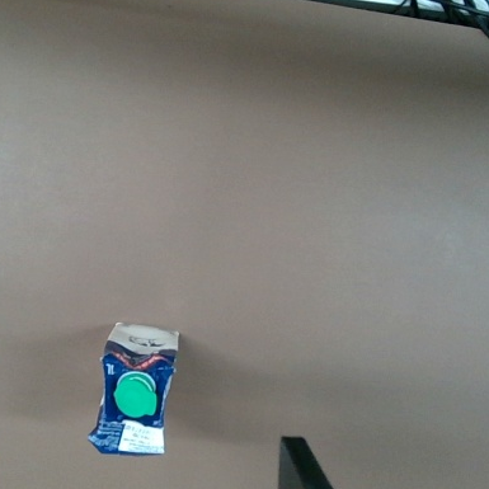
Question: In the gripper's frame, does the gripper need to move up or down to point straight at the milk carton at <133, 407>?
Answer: down

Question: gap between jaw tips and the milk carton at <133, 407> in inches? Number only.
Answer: 9.4

